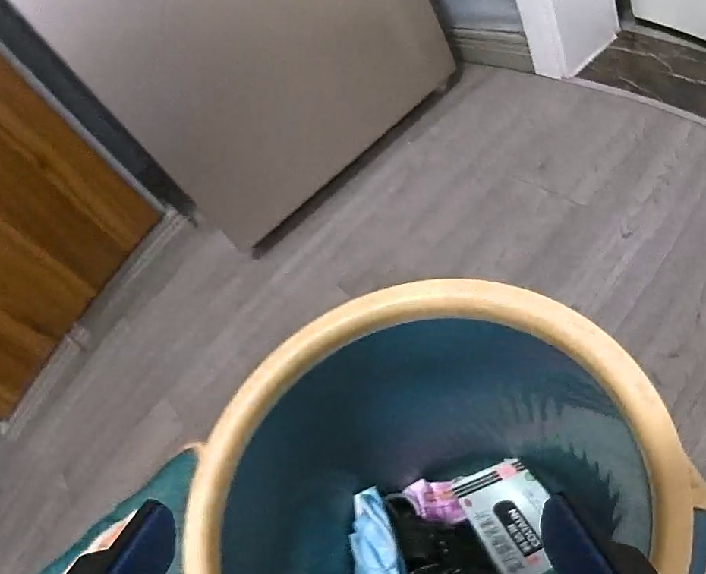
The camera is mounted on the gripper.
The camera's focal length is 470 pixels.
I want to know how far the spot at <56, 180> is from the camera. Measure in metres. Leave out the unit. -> 0.726
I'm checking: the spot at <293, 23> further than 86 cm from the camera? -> no
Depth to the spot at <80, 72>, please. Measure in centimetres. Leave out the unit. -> 49.2
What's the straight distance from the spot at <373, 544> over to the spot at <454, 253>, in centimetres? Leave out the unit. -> 40.8
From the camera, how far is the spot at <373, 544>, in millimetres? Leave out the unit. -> 325
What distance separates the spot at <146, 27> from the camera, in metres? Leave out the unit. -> 0.516
